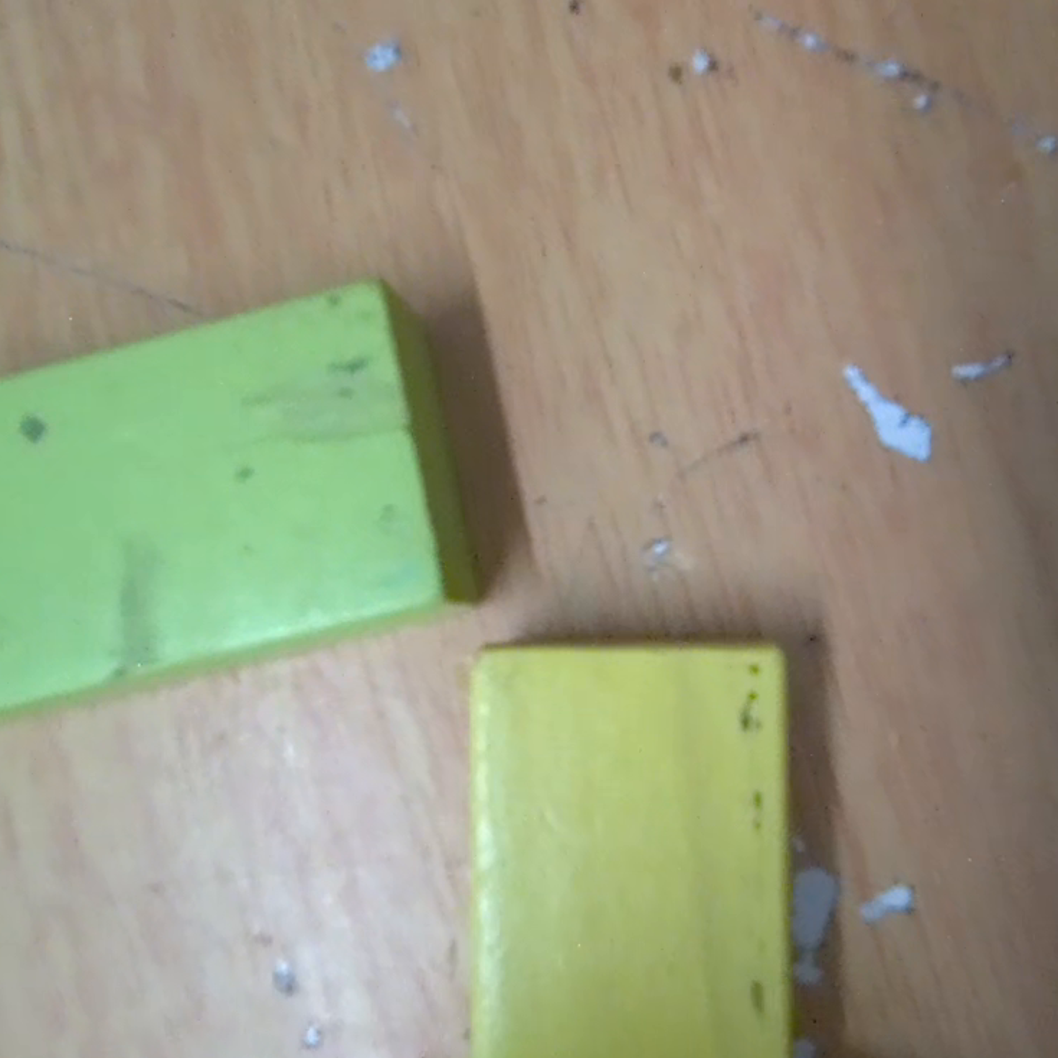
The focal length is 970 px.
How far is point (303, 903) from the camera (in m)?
0.101
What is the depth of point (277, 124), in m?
0.103
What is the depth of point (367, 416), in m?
0.086
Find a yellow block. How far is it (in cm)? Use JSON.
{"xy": [631, 747], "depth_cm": 8.6}
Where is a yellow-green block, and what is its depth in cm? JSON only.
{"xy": [170, 508], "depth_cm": 8.8}
